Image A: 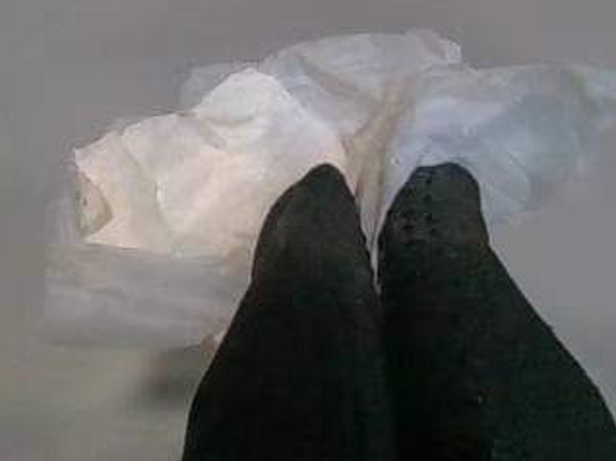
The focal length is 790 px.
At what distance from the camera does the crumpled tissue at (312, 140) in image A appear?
Maybe 118 millimeters.

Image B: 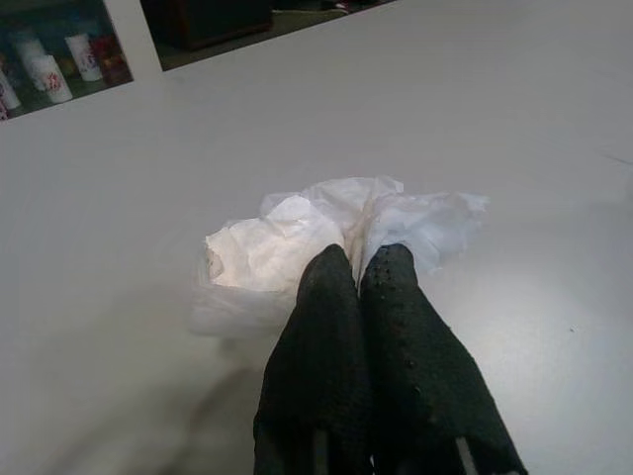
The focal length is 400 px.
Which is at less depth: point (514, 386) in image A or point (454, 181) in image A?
Closer: point (514, 386) in image A

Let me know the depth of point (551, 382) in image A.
It's roughly 64 millimeters from the lens.

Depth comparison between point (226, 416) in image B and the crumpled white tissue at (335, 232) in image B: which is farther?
Point (226, 416) in image B is further away.

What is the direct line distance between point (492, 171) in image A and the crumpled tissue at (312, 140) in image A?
The distance is about 26 millimeters.

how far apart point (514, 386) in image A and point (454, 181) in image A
33 millimeters or so.

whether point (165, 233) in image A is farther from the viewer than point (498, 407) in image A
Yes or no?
yes

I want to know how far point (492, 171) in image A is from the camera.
It's 111 millimeters away.

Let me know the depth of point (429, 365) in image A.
Looks like 68 millimeters.

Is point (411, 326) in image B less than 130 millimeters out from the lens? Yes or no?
yes

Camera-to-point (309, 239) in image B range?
121 millimeters, roughly.

